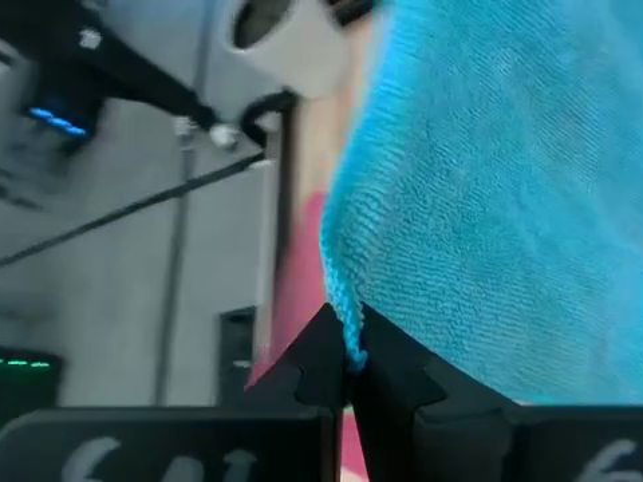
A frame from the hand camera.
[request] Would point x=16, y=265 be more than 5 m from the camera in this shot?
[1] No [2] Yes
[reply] [1]
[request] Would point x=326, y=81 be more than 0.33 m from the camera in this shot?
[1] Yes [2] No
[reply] [1]
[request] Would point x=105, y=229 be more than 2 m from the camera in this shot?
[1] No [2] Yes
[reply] [2]
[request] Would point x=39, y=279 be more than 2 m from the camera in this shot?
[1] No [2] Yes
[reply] [2]
